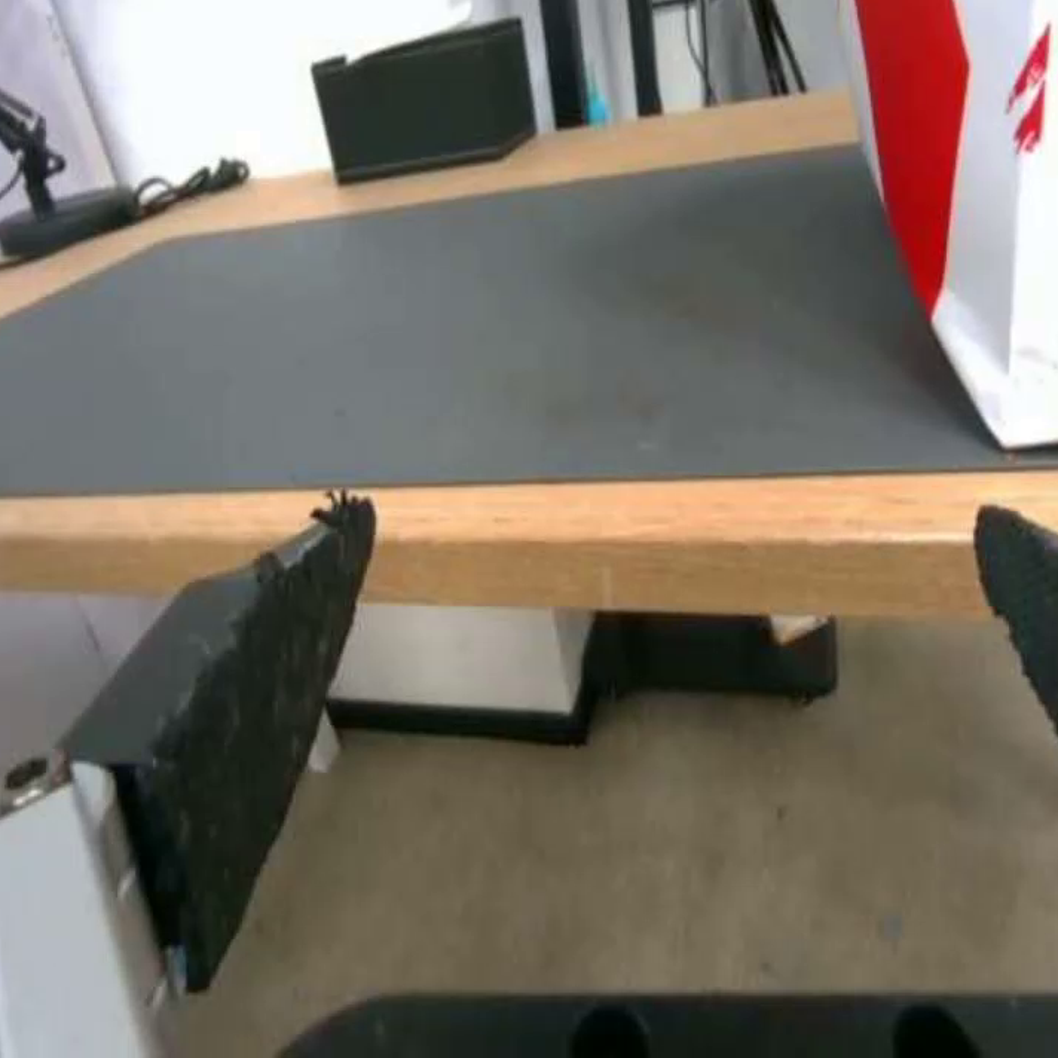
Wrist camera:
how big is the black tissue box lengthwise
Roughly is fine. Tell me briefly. I make the black tissue box about 22 cm.
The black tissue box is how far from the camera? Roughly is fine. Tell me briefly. It's about 74 cm away.
